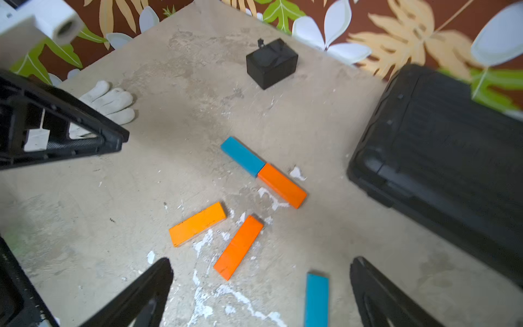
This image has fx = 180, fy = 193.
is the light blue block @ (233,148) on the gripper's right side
No
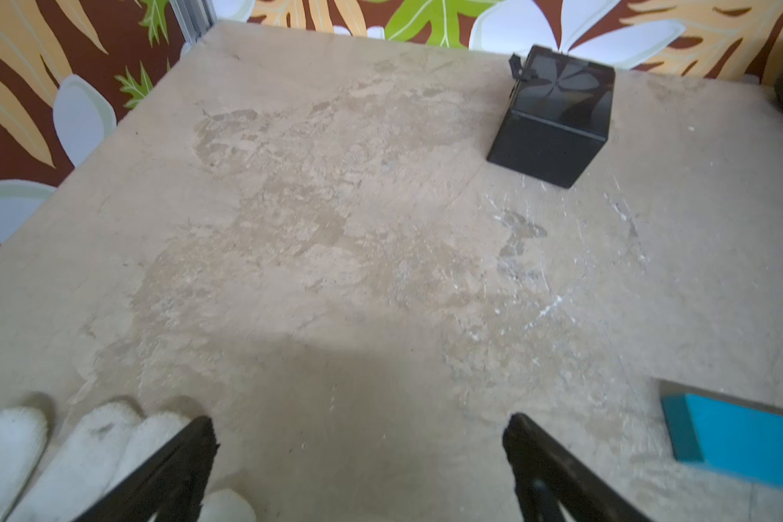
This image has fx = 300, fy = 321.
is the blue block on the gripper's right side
Yes
